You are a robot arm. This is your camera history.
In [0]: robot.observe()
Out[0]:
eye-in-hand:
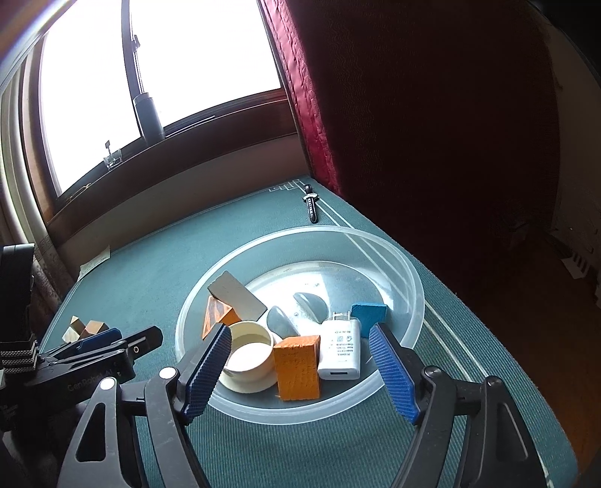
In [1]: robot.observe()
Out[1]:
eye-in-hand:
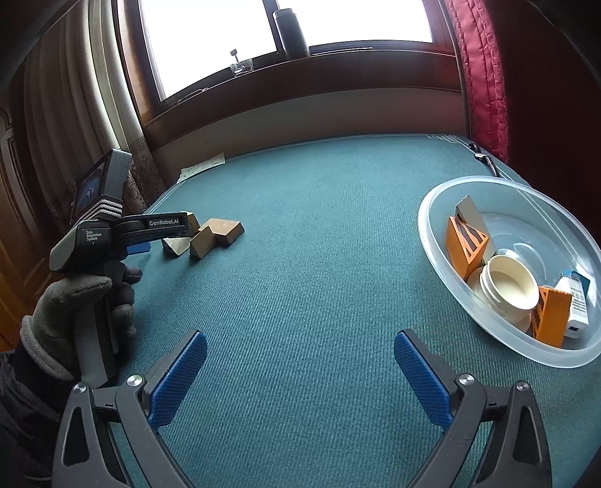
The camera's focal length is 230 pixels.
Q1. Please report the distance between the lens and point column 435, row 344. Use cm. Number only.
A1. 13

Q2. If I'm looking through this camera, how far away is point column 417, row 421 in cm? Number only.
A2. 10

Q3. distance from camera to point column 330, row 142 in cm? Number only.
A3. 49

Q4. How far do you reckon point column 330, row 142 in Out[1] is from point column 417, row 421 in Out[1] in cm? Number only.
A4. 54

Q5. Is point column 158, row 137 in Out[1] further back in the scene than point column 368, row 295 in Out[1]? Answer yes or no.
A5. yes

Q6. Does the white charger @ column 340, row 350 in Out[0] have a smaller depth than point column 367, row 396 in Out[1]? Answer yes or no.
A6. no

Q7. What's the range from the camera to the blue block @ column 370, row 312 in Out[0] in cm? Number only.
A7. 19

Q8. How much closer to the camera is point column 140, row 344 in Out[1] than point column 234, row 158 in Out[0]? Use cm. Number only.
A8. 42

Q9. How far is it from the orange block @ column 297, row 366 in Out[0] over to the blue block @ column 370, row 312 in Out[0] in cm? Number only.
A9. 8

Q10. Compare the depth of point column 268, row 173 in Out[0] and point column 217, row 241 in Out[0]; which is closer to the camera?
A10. point column 217, row 241 in Out[0]

